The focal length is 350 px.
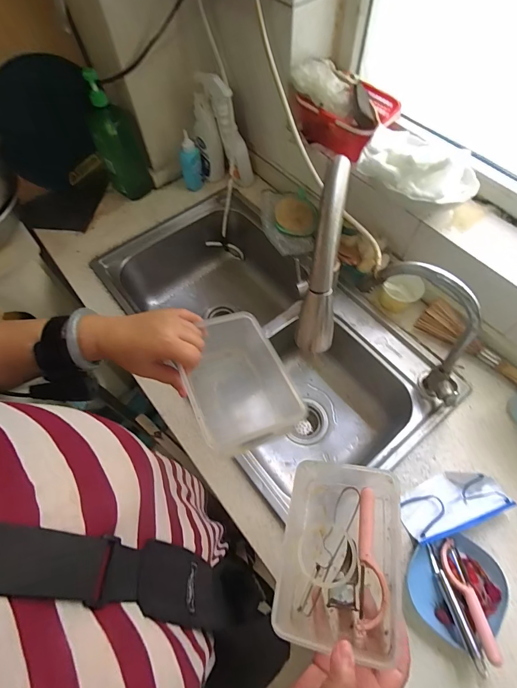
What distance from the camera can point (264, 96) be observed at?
0.842 metres

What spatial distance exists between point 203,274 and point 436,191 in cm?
66.2

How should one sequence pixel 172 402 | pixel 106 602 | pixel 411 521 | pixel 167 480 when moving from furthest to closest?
pixel 172 402
pixel 411 521
pixel 167 480
pixel 106 602

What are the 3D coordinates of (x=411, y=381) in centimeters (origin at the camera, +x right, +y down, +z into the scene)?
(30.7, 7.5, 69.4)

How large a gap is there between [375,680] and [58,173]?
1246mm

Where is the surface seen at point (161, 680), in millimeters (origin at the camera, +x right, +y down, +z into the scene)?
(-72, 249, 256)

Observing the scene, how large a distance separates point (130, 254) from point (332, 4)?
2.226ft

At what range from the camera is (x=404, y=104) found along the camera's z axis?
3.100 ft

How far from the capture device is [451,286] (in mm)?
490

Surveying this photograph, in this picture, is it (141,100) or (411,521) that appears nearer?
(411,521)

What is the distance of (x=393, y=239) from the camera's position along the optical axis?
0.726 m

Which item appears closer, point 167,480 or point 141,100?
point 167,480

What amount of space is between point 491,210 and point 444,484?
533 millimetres

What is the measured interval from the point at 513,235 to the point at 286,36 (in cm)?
57.8

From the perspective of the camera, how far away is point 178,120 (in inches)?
33.92

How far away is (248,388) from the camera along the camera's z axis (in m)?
0.841

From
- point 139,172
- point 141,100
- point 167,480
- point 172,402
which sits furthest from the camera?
point 139,172

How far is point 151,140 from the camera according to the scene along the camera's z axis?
909 mm

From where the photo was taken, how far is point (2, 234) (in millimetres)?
763

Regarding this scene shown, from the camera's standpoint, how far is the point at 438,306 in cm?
71.2

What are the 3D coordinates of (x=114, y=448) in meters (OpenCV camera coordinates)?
(-0.131, 0.094, 0.314)

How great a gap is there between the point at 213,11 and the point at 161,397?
744 millimetres
